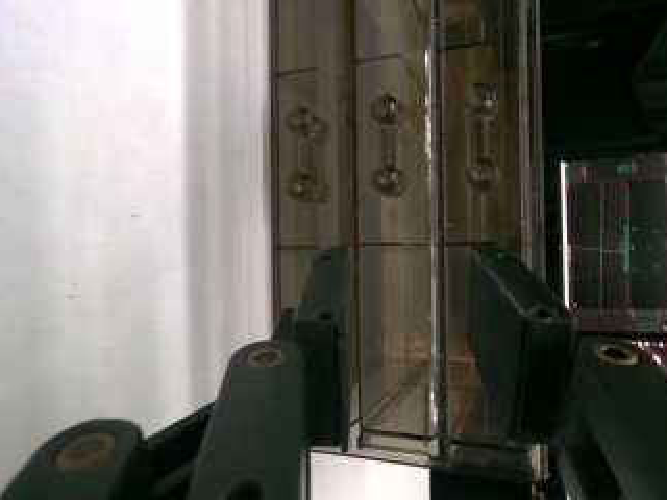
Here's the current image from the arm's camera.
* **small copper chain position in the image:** small copper chain not found
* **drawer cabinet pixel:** (405, 230)
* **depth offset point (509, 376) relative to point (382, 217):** -9.2 centimetres
